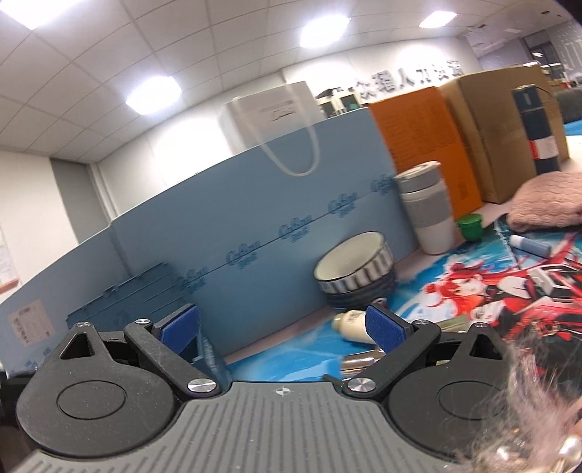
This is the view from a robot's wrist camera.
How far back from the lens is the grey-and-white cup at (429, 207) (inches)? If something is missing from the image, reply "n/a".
Roughly 15.0 inches.
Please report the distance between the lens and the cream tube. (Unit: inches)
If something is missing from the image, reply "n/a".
Roughly 11.5 inches.
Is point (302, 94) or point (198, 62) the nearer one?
Point (302, 94).
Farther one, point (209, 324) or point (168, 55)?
Point (168, 55).
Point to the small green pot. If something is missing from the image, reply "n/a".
(470, 226)
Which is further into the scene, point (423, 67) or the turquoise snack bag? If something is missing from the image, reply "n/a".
n/a
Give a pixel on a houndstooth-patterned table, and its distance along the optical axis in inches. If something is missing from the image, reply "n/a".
n/a
